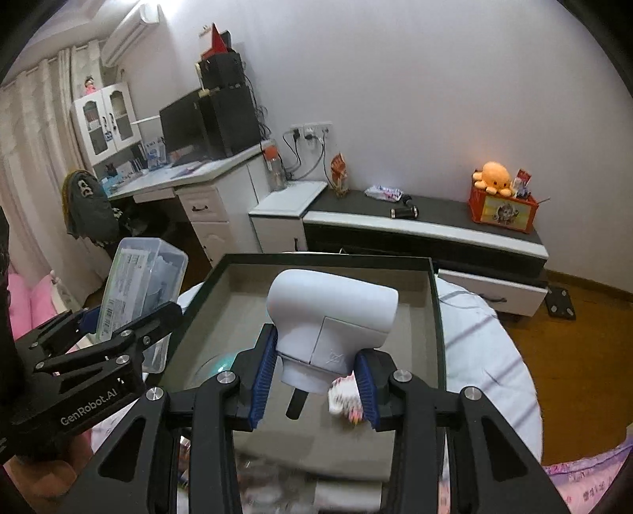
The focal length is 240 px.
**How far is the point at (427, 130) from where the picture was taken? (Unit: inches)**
36.6 in.

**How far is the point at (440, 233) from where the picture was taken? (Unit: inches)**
34.6 in.

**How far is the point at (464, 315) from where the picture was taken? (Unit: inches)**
9.8 in.

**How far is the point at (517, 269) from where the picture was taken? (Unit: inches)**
30.9 in.

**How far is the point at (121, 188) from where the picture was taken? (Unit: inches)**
56.9 in.

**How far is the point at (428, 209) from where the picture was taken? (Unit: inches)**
40.6 in.

